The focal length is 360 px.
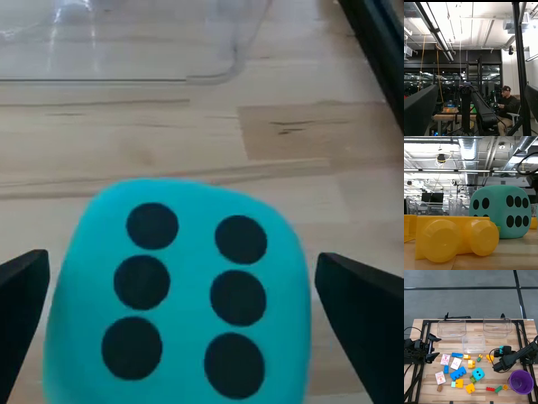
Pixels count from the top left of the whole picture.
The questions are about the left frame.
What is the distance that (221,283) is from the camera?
0.346ft

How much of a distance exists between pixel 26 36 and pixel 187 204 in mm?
229

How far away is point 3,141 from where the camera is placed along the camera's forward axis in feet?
0.708

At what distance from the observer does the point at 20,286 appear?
0.083m

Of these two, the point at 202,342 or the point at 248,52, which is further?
the point at 248,52

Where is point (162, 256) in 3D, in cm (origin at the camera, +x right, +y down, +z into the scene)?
(-1.2, 1.6, 10.6)

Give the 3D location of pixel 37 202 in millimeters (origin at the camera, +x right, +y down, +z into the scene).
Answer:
(-95, 0, 201)

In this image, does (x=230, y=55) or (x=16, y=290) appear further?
(x=230, y=55)

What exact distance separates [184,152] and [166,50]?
9.3 centimetres

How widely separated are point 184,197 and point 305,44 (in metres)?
0.230

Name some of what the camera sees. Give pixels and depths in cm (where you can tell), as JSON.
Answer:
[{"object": "wooden table", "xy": [73, 146], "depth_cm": 22.2}, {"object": "turquoise die", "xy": [178, 292], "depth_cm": 10.2}, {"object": "clear plastic bin", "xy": [73, 46]}]

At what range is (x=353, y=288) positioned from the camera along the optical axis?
0.316 feet

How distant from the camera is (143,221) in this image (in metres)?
0.110

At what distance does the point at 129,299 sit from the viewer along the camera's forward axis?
99 mm

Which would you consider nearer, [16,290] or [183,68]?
[16,290]

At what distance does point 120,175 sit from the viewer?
21.7 cm

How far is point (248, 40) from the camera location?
0.942ft

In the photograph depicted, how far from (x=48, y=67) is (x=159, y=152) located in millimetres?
106
